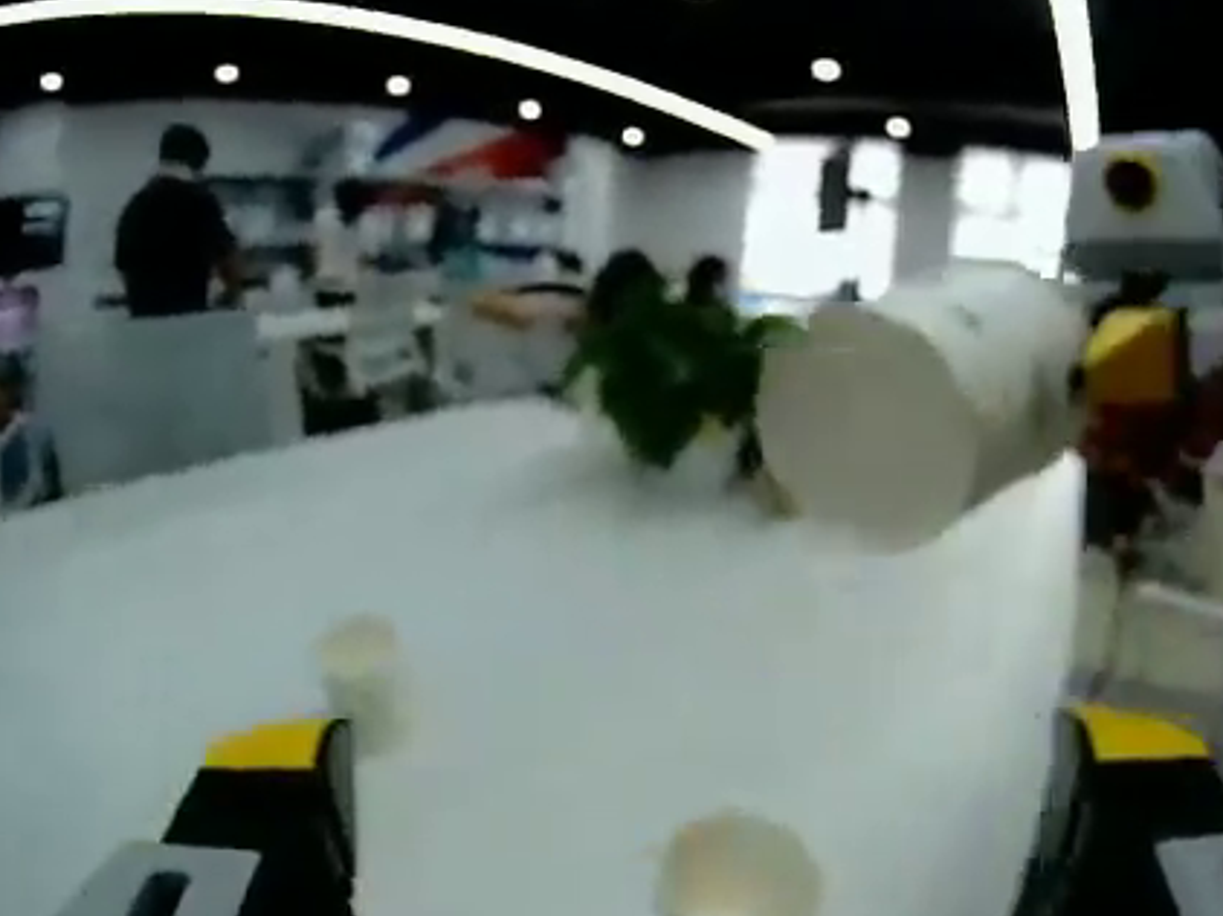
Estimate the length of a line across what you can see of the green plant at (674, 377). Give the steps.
Real span ~ 23.3 cm
Opposite edges: (651, 466), (693, 306)
Apparent span = sqrt((693 - 651)**2 + (466 - 306)**2) = 165 px
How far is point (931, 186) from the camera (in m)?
4.884
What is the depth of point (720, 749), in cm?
42.7
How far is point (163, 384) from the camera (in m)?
0.765
